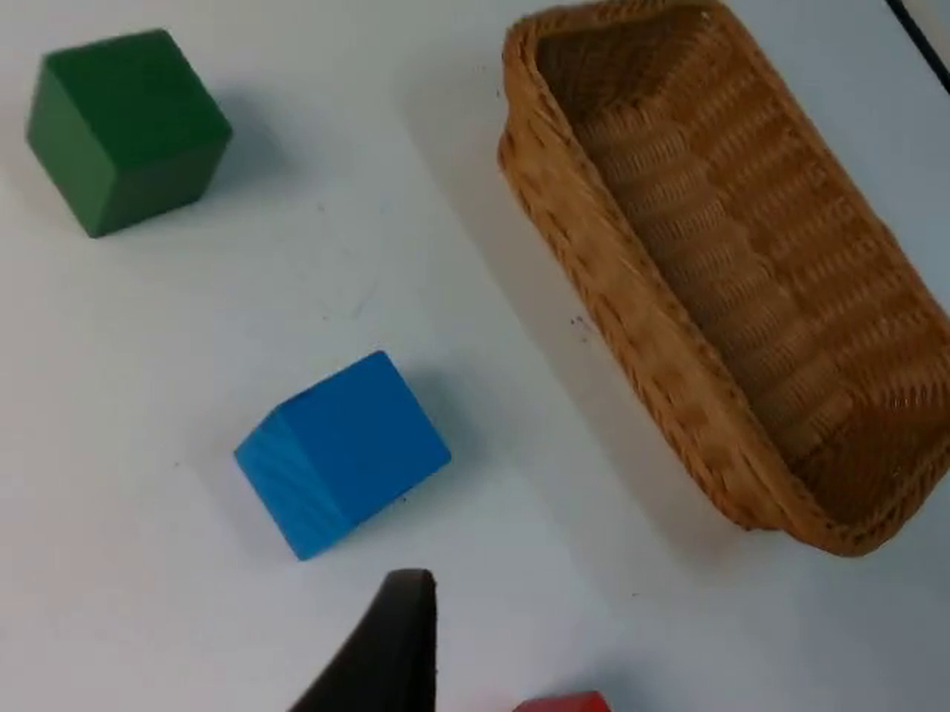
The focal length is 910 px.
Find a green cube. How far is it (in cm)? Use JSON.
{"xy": [129, 134], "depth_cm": 32.9}
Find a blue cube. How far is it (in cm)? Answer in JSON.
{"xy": [351, 444], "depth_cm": 31.8}
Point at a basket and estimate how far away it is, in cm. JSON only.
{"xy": [769, 322], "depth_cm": 53.5}
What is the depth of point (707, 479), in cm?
45.1
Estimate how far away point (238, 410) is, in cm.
35.8
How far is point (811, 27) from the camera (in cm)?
71.9
